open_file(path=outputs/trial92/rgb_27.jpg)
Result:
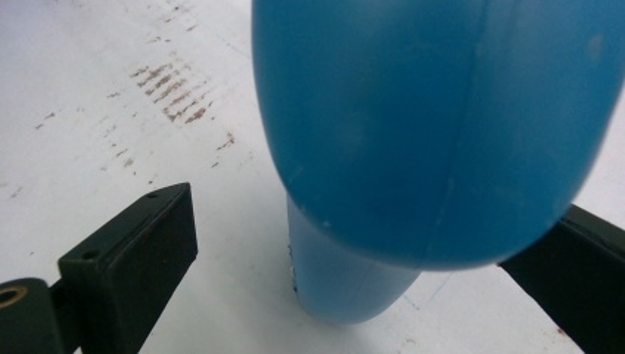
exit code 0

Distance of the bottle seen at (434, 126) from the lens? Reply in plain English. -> Roughly 3.3 centimetres from the viewpoint.
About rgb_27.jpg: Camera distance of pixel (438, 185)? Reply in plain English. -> That's 3.5 centimetres.
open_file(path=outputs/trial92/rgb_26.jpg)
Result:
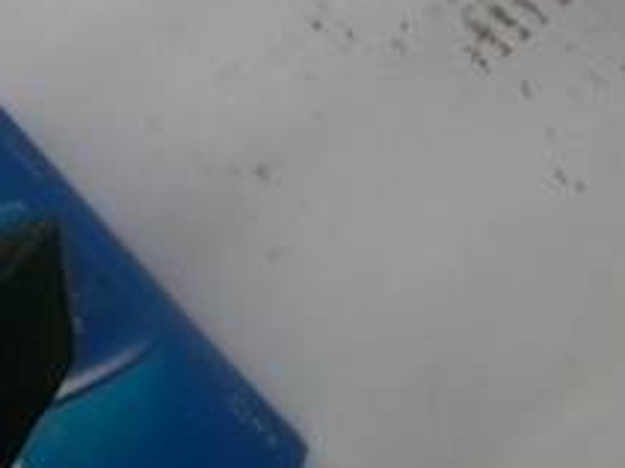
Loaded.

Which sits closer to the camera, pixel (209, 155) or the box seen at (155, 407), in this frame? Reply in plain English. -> The box seen at (155, 407), I think.
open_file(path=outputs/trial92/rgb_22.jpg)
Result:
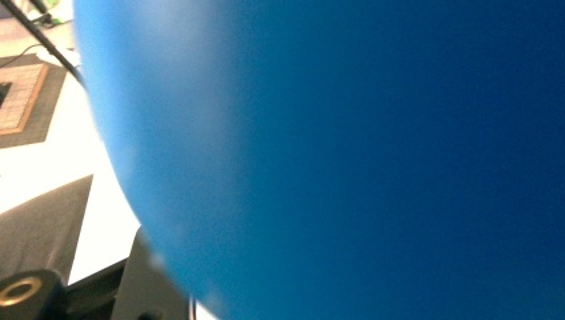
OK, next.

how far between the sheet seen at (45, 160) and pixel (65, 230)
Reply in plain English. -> It comes to 99.8 centimetres.
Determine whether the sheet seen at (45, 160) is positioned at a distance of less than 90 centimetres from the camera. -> no
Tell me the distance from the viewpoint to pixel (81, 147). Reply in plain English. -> 116.3 centimetres, roughly.
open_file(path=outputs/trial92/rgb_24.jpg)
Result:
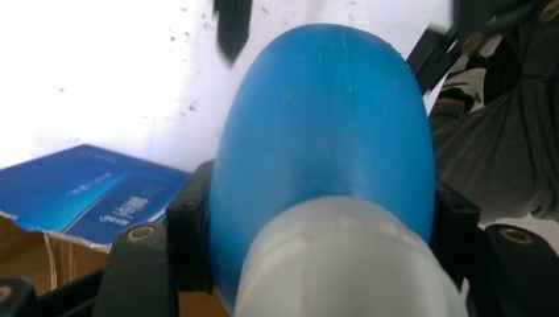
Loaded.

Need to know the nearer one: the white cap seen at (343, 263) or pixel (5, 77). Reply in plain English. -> The white cap seen at (343, 263).
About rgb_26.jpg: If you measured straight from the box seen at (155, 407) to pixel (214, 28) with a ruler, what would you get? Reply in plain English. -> roughly 18.0 centimetres
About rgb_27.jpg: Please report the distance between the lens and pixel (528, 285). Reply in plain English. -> Roughly 8.0 centimetres from the viewpoint.
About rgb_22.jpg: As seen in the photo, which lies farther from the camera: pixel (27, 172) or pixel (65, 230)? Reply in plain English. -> It's pixel (27, 172).
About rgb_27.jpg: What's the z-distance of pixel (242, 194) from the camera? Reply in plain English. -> Pixel (242, 194) sits about 19.9 centimetres away.
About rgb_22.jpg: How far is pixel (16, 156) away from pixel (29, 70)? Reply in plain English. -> Roughly 51.2 centimetres.
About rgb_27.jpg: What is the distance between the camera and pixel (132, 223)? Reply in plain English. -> The camera is 7.1 centimetres from pixel (132, 223).
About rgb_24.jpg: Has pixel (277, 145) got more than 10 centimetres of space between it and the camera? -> no
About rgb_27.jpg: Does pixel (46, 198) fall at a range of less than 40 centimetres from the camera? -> yes
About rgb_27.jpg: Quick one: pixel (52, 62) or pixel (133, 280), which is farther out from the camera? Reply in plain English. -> The farther one is pixel (52, 62).
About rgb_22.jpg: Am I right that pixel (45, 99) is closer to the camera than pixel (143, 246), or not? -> no
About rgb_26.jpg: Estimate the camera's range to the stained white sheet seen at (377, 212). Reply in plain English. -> 31.7 centimetres or so.
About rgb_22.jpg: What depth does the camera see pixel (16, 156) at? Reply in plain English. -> 114.4 centimetres.
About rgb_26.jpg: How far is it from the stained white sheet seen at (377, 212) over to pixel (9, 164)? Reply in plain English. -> My estimate is 17.3 centimetres.
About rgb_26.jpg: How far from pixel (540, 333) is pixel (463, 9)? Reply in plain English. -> The distance is about 16.0 centimetres.
